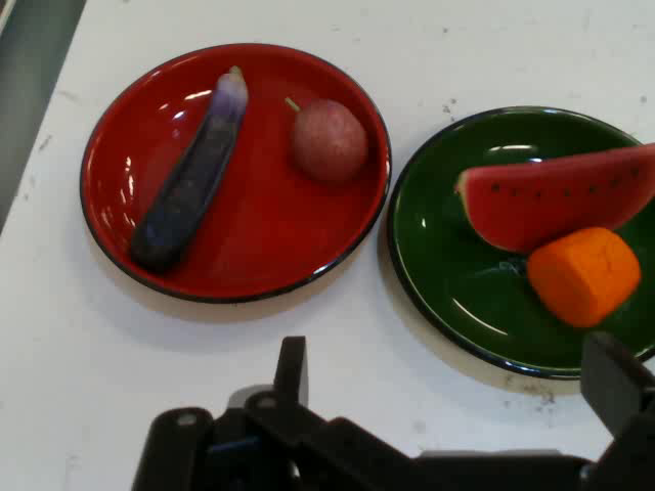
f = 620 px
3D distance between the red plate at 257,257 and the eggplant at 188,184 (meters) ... 0.076
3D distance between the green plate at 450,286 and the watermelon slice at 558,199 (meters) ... 0.096
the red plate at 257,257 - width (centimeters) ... 23.9
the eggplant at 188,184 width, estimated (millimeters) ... 36
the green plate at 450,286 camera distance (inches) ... 17.8
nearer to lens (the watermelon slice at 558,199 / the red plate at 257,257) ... watermelon slice
